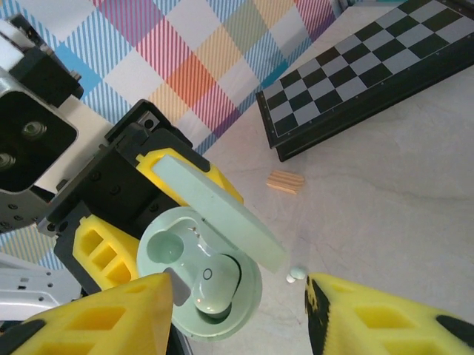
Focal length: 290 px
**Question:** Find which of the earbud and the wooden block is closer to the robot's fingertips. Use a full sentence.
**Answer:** Between the wooden block and the earbud, the end-of-arm tool is nearest to the earbud.

